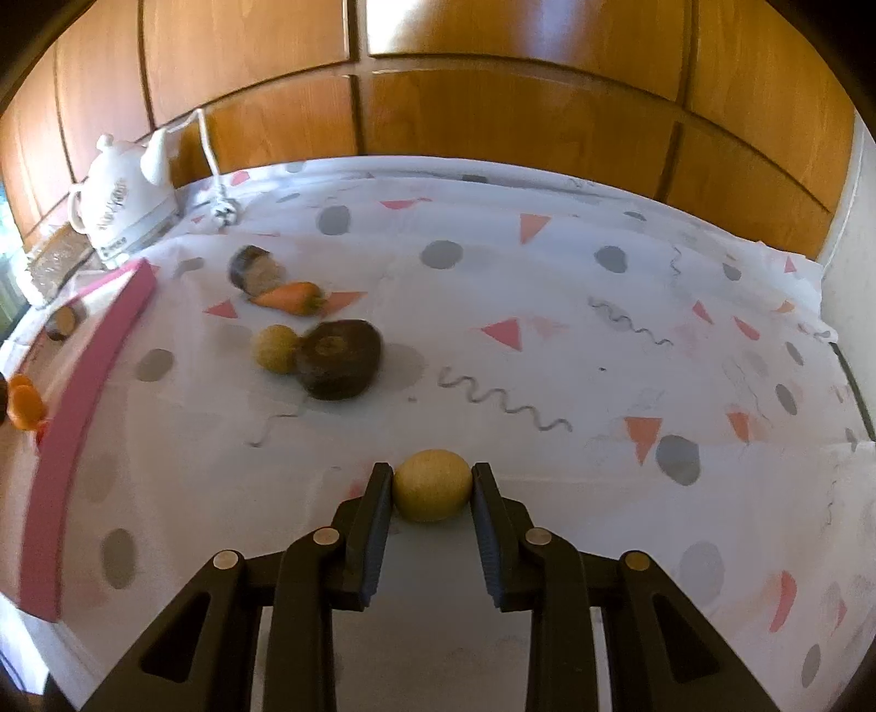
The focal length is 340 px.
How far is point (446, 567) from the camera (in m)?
0.11
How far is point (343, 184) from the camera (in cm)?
32.8
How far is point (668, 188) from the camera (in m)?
0.29
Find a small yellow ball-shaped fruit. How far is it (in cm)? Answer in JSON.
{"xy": [433, 483], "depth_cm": 10.7}
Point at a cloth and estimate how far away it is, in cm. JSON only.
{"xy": [643, 374], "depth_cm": 16.8}
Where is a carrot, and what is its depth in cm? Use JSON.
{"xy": [296, 297], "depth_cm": 18.0}
